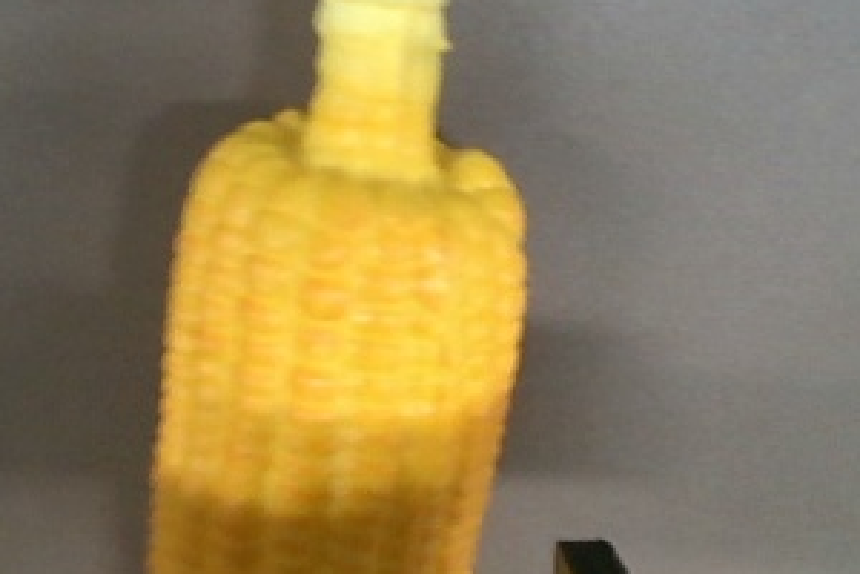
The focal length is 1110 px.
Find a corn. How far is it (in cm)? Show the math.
Pixel: (351, 271)
Opposite edges: (164, 373), (506, 411)
Apparent span = sqrt((506 - 164)**2 + (411 - 373)**2) = 344 px
Real span ~ 4.9 cm
Distance = focal length * real span / apparent span = 1110 * 4.9 / 344 = 15.8 cm
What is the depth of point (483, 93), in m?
0.176
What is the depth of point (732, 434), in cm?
19.1
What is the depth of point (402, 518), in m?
0.152
